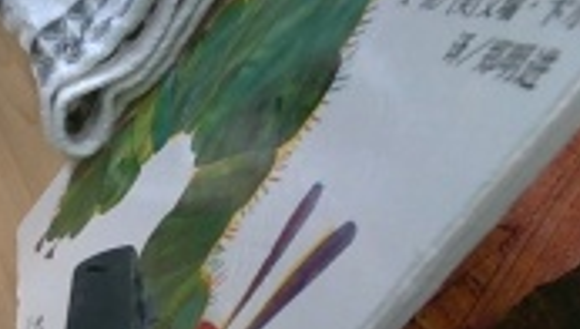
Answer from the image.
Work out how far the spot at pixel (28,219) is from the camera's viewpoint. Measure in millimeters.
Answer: 235mm.
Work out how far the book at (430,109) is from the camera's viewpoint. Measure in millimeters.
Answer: 82mm.
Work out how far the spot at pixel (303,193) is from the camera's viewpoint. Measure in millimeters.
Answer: 93mm.
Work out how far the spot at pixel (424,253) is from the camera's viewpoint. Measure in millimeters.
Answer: 70mm.
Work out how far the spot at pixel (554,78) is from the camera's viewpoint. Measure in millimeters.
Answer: 70mm.
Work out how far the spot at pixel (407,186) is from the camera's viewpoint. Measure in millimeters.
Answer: 78mm.
